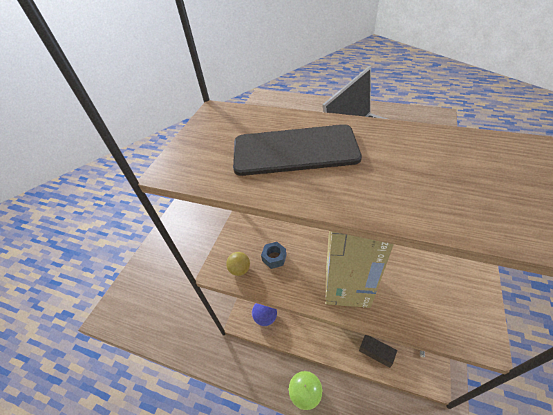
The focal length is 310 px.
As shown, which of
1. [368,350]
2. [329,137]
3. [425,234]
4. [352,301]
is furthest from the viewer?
[368,350]

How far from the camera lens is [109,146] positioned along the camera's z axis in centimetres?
30.5

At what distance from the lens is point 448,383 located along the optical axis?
0.603 meters

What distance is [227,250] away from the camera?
565 millimetres

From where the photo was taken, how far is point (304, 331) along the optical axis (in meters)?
0.690

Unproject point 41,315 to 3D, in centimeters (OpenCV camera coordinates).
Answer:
(-120.1, 54.9, 158.0)

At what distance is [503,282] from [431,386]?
119.6cm

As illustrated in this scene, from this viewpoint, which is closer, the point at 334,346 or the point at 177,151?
the point at 177,151

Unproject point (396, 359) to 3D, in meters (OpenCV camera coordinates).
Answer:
(0.247, 0.313, 0.638)

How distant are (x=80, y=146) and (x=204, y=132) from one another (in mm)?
2333

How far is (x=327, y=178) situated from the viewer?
0.331m

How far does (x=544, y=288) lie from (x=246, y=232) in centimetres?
161.7

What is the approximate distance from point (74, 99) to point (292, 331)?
7.259 ft

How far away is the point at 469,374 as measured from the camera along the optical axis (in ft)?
4.119

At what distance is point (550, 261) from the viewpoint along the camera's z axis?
0.248 metres

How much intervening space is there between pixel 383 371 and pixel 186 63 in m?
2.479

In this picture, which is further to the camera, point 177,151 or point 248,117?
point 248,117

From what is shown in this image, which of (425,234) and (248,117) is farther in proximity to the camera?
(248,117)

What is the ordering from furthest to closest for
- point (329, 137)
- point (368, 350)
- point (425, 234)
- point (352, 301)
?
1. point (368, 350)
2. point (352, 301)
3. point (329, 137)
4. point (425, 234)

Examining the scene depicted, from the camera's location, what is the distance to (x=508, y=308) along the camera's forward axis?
4.635 feet

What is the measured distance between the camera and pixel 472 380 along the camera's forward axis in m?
1.242

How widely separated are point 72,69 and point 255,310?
55.7 centimetres

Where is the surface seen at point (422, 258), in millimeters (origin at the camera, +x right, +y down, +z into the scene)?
(245, 86, 522)
